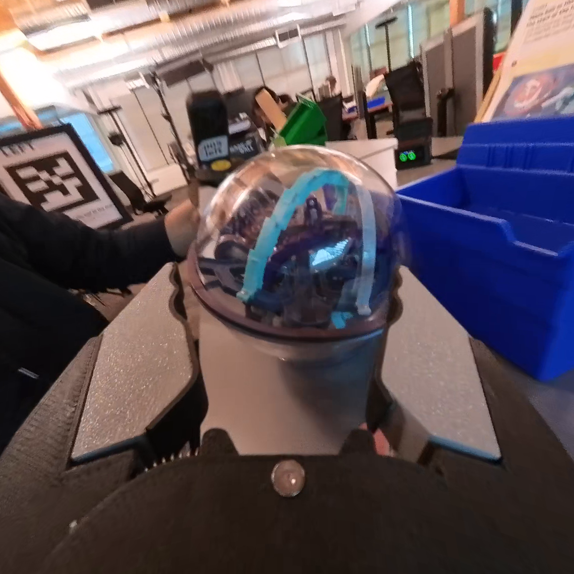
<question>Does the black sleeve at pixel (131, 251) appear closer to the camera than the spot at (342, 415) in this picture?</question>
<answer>no</answer>
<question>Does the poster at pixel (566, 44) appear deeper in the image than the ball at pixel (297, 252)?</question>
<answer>yes</answer>
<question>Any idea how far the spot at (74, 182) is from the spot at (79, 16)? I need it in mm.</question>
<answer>around 4447 millimetres</answer>
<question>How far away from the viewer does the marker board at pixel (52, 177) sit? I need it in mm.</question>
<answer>around 764 millimetres</answer>
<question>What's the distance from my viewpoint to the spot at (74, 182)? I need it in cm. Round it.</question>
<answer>around 79 centimetres</answer>
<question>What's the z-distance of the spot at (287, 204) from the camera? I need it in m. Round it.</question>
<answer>around 0.15 metres</answer>
